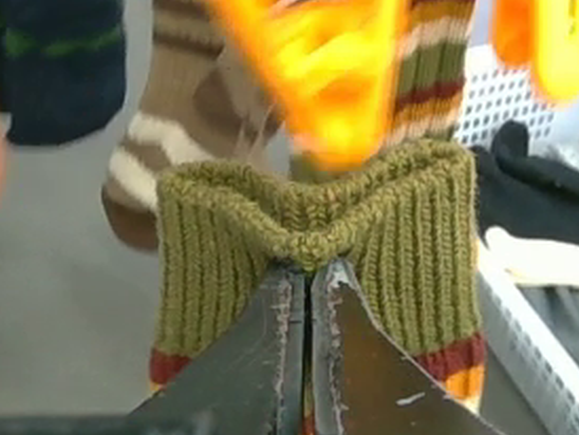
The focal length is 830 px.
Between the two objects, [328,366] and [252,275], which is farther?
[252,275]

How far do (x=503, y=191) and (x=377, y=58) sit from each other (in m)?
0.480

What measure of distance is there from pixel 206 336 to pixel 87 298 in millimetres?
433

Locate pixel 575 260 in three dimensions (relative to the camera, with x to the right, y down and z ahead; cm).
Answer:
(18.8, 2.8, 53.8)

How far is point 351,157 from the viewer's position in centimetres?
13.0

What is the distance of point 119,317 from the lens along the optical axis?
1.838ft

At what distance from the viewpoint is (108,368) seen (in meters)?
0.534

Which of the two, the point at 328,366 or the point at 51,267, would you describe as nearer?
the point at 328,366

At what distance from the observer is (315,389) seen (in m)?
0.090

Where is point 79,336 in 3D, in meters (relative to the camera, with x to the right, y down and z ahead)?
(-0.137, 0.077, 0.546)

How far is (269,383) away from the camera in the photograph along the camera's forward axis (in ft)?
0.296

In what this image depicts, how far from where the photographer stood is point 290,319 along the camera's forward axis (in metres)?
0.113

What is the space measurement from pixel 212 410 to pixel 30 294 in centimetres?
50.8

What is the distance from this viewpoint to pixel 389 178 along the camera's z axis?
0.150m

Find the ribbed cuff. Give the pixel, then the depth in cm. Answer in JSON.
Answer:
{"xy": [411, 246], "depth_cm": 14.8}

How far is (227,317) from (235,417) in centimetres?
6.8

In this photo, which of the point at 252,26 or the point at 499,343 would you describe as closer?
the point at 252,26

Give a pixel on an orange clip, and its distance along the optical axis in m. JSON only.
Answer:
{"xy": [326, 53], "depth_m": 0.119}

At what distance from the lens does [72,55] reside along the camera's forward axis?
0.398 metres
